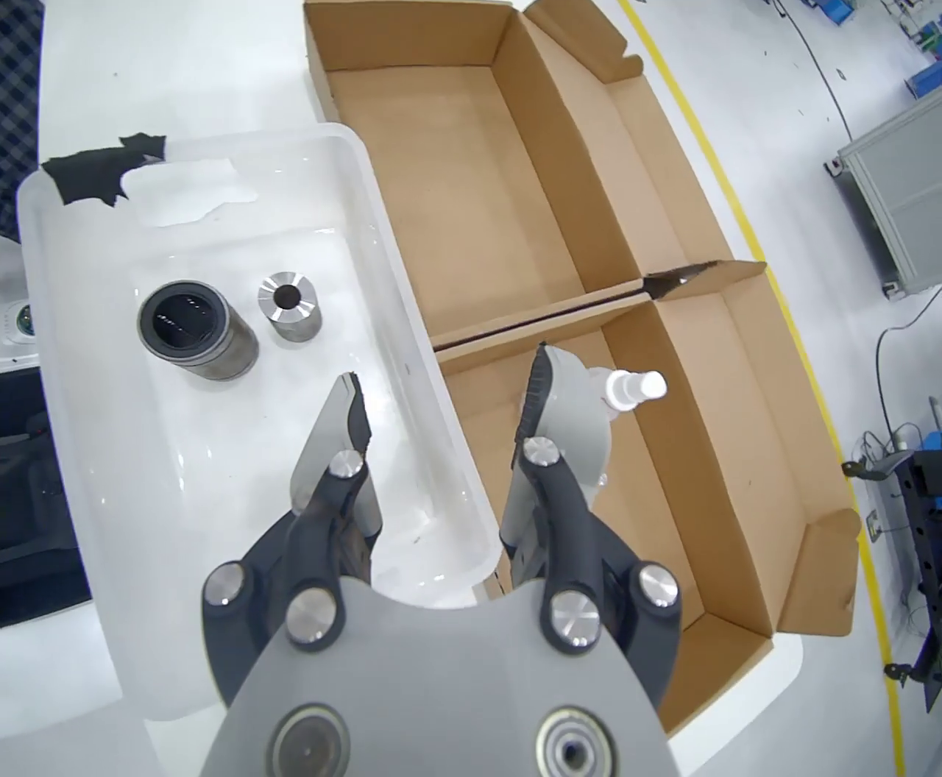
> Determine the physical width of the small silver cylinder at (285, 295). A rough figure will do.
0.04 m.
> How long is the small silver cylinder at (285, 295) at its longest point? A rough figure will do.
0.05 m.
